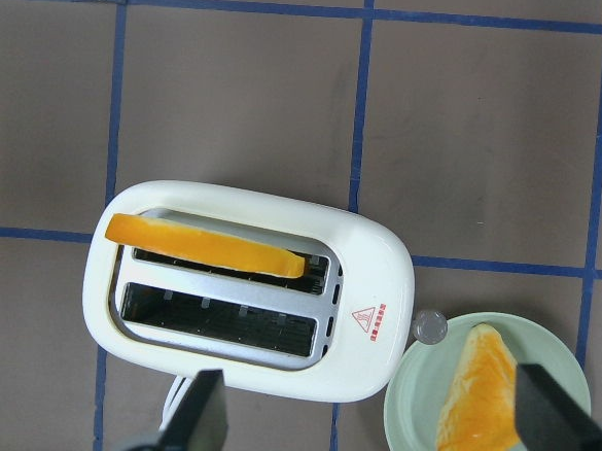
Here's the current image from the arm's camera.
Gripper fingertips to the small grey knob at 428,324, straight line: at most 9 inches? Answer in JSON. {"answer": true}
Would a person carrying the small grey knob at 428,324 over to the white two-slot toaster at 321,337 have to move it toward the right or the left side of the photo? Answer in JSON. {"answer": "left"}
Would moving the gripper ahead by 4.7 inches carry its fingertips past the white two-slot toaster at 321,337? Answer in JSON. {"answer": false}
